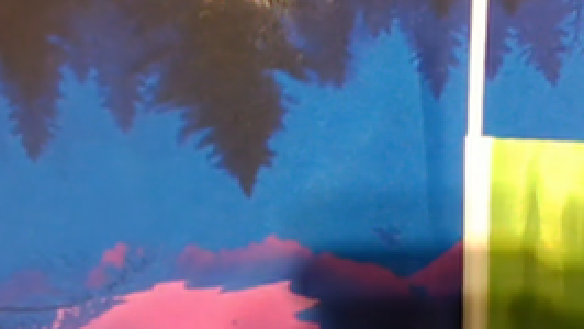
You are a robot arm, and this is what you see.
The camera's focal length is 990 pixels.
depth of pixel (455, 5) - 41 cm.
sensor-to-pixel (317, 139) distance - 42 cm.
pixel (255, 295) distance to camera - 42 cm.
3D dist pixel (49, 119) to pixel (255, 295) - 11 cm.
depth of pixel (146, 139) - 42 cm.
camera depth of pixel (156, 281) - 42 cm.
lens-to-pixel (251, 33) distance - 41 cm.
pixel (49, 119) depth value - 41 cm.
